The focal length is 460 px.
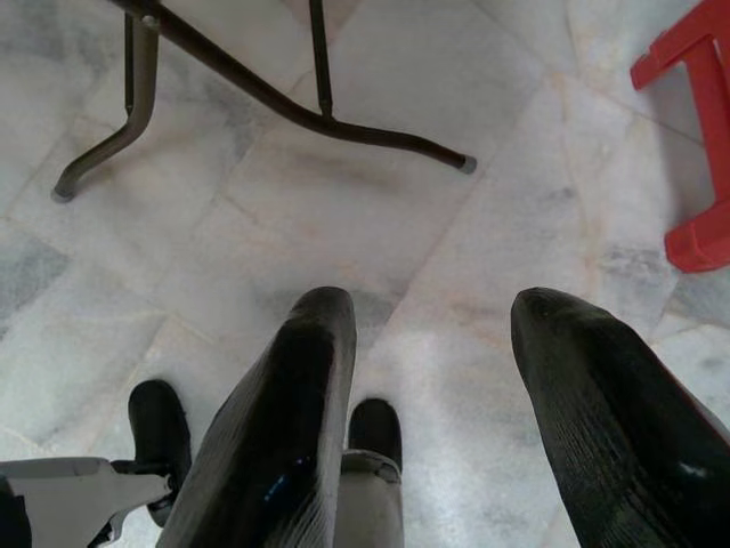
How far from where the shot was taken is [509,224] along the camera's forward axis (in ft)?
2.24

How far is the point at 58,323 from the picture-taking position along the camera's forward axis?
678mm

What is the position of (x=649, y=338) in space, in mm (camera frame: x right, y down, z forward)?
(403, 96, 651)

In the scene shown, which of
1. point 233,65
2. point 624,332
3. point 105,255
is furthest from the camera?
point 105,255

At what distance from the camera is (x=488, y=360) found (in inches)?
25.39

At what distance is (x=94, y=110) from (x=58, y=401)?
0.46 meters

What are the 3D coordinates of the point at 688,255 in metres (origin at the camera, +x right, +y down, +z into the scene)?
(0.446, -0.022, 0.633)

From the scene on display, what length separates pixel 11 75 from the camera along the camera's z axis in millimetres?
771

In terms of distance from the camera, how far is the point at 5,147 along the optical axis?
0.74m

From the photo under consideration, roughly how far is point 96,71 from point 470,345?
75.0 cm

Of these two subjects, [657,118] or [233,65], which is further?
[657,118]

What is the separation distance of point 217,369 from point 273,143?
35.2 centimetres

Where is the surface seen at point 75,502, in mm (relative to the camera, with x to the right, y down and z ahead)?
(-261, 208, 412)

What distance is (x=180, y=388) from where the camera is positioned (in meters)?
0.65

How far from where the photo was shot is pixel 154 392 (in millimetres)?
634

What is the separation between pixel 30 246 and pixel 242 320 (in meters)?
0.36

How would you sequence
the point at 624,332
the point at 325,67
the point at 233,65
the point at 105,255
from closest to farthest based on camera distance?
the point at 624,332, the point at 233,65, the point at 325,67, the point at 105,255

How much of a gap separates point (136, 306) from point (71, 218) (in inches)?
7.16

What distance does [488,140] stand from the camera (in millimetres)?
709

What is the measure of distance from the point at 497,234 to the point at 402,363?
0.774 ft

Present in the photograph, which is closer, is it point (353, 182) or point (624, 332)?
point (624, 332)

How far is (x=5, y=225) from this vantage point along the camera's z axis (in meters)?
0.71

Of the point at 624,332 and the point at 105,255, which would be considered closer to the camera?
the point at 624,332
